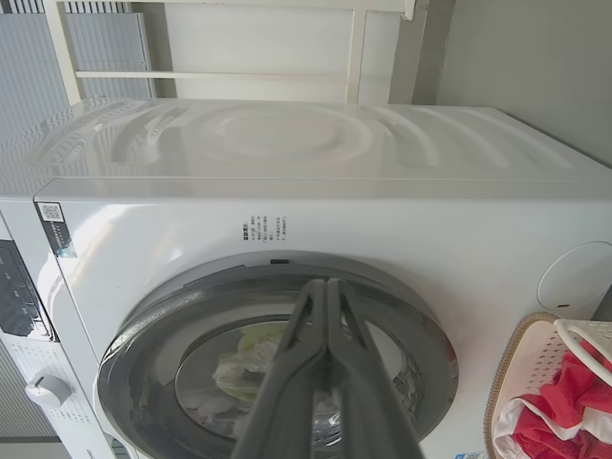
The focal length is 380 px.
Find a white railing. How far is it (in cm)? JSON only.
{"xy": [358, 1], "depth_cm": 90.6}
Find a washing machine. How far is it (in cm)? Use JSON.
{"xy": [145, 225], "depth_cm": 37.2}
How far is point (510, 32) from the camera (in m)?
0.672
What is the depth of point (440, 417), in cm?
52.6
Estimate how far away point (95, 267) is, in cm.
39.8
